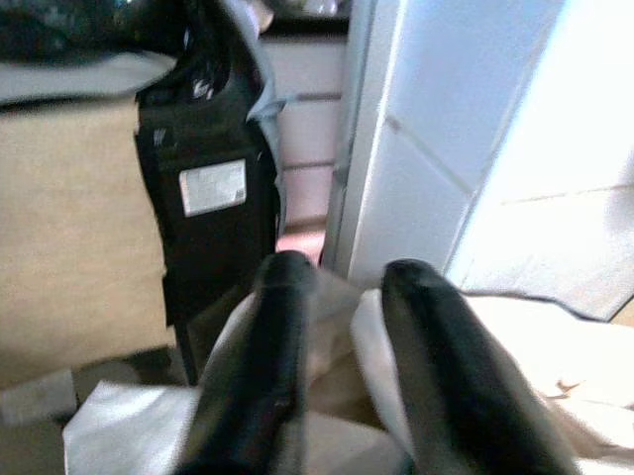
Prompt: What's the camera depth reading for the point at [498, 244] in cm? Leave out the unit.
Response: 27.4

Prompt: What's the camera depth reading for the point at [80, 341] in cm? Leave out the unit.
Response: 45.1

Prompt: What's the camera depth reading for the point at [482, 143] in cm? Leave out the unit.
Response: 23.2

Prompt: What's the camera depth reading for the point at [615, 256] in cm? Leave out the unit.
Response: 34.2

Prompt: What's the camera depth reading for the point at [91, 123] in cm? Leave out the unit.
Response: 33.0

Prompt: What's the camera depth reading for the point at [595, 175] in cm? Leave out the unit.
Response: 25.6

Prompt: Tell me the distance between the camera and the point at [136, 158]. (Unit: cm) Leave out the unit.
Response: 35.7

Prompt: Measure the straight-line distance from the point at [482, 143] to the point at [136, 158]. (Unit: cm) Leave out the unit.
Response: 28.7

